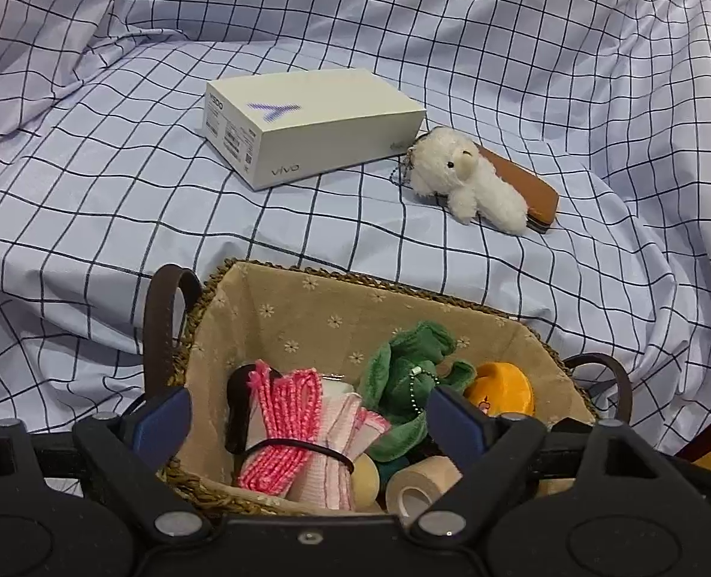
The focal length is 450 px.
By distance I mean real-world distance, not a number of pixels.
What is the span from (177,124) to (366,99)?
0.169 metres

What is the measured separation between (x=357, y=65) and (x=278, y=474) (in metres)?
0.525

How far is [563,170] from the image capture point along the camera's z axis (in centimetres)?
48.8

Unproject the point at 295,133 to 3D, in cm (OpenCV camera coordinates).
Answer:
(-4.2, -11.3, 30.8)

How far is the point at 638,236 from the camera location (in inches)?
15.89

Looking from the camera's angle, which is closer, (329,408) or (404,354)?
(329,408)

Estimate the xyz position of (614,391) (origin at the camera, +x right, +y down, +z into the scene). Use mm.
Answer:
(237, 92, 349)

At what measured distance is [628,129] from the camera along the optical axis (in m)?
0.462

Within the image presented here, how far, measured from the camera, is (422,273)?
0.315 metres

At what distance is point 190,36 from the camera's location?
49.5 centimetres

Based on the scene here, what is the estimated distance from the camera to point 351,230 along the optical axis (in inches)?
12.32

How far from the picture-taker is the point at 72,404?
0.281 meters

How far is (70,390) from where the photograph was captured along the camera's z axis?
272 millimetres

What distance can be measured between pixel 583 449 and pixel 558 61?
0.590m

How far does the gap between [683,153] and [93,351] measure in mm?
591

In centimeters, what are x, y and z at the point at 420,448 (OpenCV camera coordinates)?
(4.1, 9.8, 26.0)

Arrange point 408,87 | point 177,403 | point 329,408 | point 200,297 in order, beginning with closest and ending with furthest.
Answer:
point 177,403
point 329,408
point 200,297
point 408,87

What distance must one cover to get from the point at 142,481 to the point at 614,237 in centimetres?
48.4

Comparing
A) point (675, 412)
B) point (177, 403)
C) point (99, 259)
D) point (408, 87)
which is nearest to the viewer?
point (177, 403)

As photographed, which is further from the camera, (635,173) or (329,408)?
(635,173)

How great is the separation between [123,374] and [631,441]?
29.7 centimetres

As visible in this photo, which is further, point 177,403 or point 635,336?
point 635,336

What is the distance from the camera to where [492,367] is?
27.8 cm
